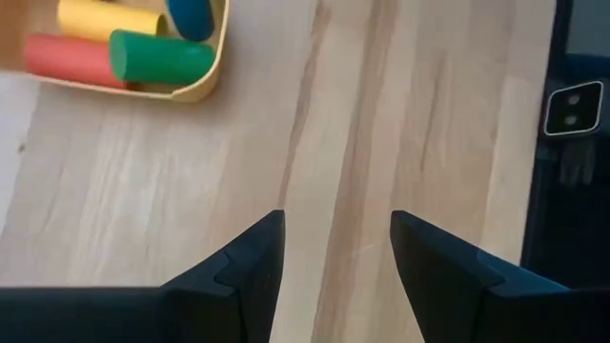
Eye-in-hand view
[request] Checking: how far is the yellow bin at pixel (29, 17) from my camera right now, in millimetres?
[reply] 209 mm
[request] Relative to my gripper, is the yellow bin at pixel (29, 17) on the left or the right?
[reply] Left
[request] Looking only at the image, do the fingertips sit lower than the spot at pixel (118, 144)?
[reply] Yes
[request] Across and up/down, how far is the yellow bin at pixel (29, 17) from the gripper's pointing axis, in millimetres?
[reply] Left by 200 mm, up by 85 mm
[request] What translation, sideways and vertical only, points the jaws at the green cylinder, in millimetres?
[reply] Left by 102 mm, up by 57 mm
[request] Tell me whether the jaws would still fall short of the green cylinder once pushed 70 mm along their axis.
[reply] Yes
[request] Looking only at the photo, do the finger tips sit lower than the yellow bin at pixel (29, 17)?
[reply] Yes
